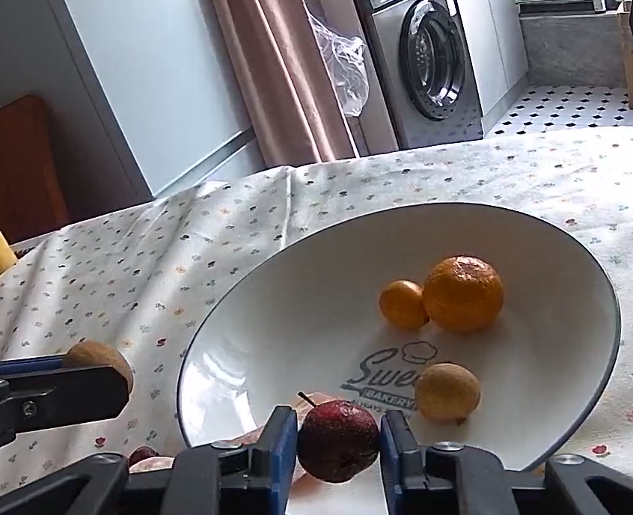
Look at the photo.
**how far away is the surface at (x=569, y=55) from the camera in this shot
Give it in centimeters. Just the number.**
242.6

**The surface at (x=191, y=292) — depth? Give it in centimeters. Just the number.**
41.8

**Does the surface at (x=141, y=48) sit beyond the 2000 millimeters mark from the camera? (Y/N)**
N

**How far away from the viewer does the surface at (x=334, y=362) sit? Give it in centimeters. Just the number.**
29.5

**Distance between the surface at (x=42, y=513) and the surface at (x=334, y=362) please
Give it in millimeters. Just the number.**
229

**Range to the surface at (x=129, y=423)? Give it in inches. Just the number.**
12.4

